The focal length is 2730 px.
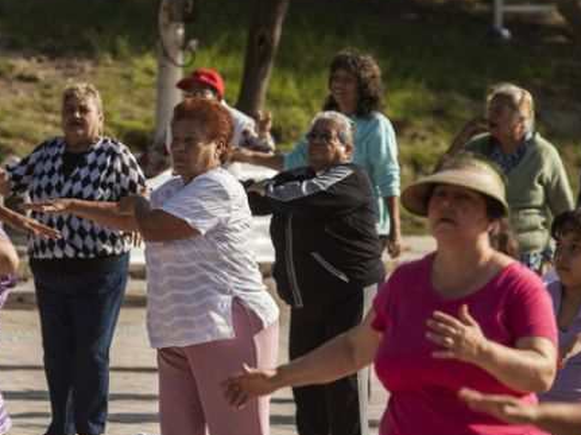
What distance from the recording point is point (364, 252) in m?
13.3

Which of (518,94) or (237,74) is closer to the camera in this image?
(518,94)

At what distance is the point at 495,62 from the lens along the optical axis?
3349 cm

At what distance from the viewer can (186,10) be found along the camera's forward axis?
2492cm

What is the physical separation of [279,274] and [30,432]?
1.97 m

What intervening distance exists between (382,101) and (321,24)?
1860cm

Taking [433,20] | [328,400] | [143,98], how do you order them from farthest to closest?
[433,20]
[143,98]
[328,400]

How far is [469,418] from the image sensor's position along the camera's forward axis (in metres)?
7.52

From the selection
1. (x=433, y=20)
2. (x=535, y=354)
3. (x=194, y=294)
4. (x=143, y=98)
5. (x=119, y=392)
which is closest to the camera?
(x=535, y=354)

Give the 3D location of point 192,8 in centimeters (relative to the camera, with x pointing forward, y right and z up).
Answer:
(2490, -90, 191)

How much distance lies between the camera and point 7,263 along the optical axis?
27.2ft

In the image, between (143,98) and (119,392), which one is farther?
(143,98)

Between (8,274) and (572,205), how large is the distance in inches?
229

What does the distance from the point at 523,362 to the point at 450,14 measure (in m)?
30.0

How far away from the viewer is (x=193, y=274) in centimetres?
1075

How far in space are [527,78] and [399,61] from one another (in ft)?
5.91

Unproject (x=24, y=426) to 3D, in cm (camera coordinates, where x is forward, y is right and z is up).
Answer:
(1471, -143, -113)

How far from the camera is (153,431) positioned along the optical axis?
1479 centimetres

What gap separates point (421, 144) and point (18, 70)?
14.3 ft

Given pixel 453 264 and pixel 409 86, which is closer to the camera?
pixel 453 264

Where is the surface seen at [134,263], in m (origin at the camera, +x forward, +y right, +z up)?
(22.14, -1.27, -0.37)

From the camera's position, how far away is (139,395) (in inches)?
644

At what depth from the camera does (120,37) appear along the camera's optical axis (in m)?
30.8
